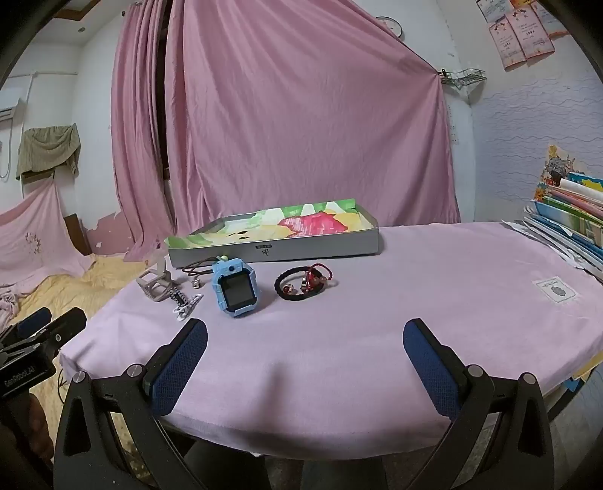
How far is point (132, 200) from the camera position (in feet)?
4.617

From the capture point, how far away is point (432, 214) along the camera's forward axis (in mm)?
1108

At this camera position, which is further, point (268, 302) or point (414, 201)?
point (414, 201)

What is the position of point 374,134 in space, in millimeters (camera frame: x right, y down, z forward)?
(357, -601, 1015)

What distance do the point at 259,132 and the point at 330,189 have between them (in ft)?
1.540

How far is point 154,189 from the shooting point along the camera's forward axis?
1.289 m

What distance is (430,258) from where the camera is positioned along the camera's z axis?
0.957ft

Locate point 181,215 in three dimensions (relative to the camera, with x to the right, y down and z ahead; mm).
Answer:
(-688, -218, 1166)

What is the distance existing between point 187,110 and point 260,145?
1.620 ft

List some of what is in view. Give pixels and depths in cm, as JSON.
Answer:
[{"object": "grey shallow box", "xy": [275, 251], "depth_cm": 32.5}, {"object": "black-and-white hair clip", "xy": [183, 302], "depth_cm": 24.5}, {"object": "blue watch", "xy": [236, 288], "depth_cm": 21.1}]

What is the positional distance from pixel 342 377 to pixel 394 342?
5.3 cm

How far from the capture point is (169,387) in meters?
0.065

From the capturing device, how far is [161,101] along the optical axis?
108.3 cm

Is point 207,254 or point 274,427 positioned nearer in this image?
point 274,427

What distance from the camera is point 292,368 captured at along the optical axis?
15.6 centimetres

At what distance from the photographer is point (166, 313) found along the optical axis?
0.233 metres

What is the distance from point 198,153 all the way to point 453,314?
1.249 m

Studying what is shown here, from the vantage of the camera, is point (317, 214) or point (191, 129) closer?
point (317, 214)
